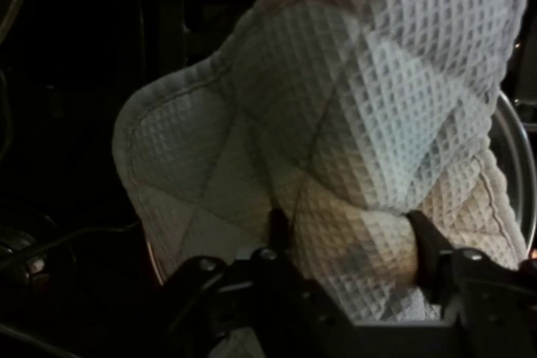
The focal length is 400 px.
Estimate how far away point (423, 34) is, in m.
0.120
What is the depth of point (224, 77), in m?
0.149
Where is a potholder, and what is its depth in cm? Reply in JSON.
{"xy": [343, 116], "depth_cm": 12.6}
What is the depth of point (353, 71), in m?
0.121
